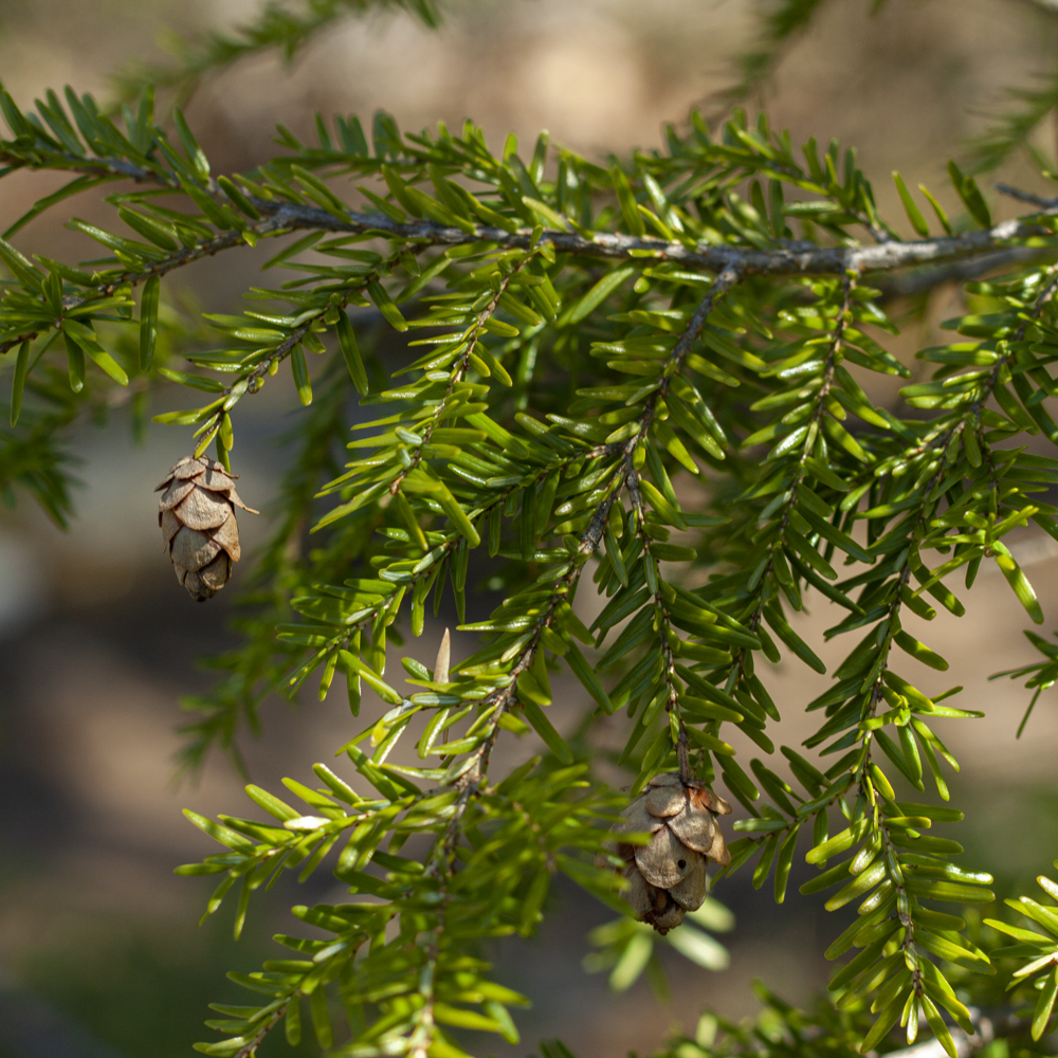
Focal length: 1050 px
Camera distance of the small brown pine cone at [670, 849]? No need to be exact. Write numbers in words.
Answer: twelve centimetres
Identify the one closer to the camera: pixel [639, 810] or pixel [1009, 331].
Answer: pixel [639, 810]
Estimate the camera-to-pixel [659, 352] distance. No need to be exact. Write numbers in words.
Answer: fourteen centimetres
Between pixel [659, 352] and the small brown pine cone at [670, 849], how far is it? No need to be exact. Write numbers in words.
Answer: seven centimetres
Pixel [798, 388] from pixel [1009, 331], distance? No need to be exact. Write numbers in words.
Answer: three centimetres
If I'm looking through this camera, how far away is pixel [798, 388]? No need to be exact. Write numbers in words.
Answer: fifteen centimetres
